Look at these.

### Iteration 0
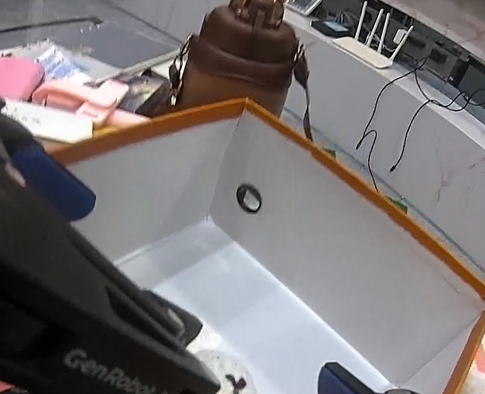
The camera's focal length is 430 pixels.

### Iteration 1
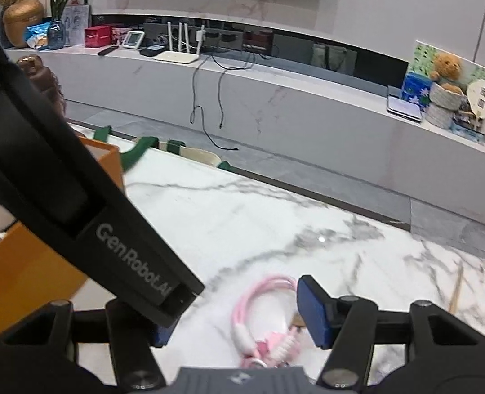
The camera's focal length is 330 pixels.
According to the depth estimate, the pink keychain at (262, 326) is 0.308 m from the camera.
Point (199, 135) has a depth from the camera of 1.528 m.
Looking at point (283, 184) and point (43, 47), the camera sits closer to point (283, 184).
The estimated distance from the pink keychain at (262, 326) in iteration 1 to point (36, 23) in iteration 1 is 2.440 m.
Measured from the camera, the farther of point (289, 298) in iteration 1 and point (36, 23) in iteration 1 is point (36, 23) in iteration 1.
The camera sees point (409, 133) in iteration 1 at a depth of 1.172 m.
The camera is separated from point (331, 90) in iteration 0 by 1.435 m.
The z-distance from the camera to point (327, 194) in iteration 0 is 0.285 m.
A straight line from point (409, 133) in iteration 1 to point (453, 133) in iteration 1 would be 0.206 m long.
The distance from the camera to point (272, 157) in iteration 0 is 0.306 m.
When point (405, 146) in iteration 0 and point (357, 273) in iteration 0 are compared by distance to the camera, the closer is point (357, 273) in iteration 0.
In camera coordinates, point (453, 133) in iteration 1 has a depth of 1.143 m.
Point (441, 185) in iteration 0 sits 1.258 m from the camera.
